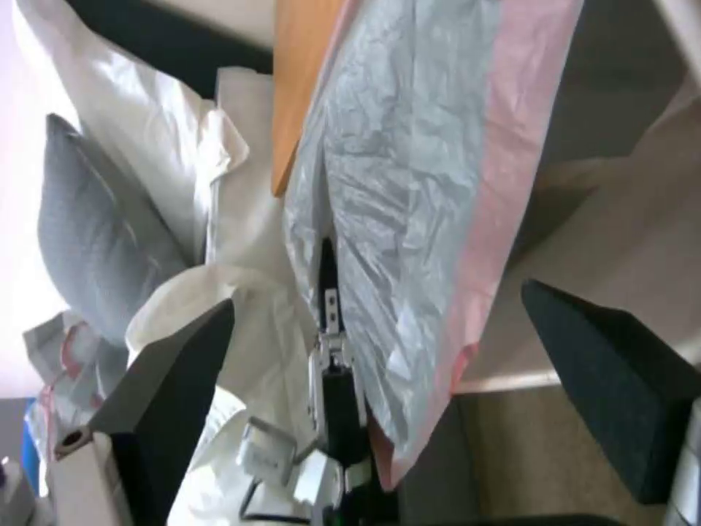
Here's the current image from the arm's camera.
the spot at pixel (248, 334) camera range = 49.2cm
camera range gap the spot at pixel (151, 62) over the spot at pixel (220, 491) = 22.6cm
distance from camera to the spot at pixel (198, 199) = 67.3cm
